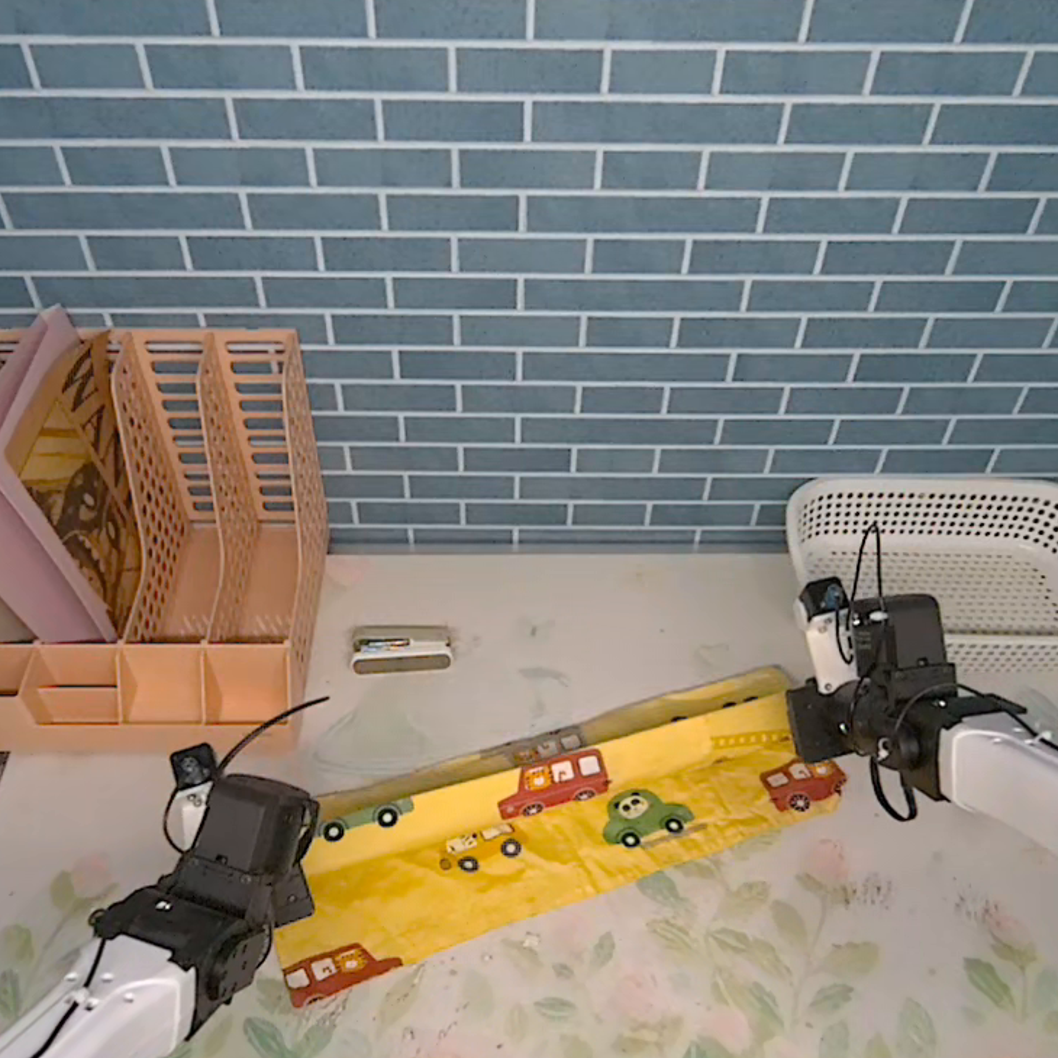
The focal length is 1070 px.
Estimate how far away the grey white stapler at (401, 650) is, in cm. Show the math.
Endpoints: (347, 650), (455, 650)
Actual size ≈ 11.3 cm
Size in pixels = 455 - 347 = 108 px
Depth = focal length * actual size / size in pixels = 1070 * 11.3 / 108 = 112.0 cm
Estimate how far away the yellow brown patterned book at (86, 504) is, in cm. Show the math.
Endpoints: (59, 381), (113, 627)
Actual size ≈ 23.7 cm
Size in pixels = sqrt((113 - 59)^2 + (627 - 381)^2) = 252 px
Depth = focal length * actual size / size in pixels = 1070 * 23.7 / 252 = 100.6 cm
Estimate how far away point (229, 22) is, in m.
0.83
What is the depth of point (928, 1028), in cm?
89.0
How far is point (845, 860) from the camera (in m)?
0.99
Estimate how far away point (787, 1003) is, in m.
0.90
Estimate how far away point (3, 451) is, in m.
0.89
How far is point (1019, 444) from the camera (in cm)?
115.7
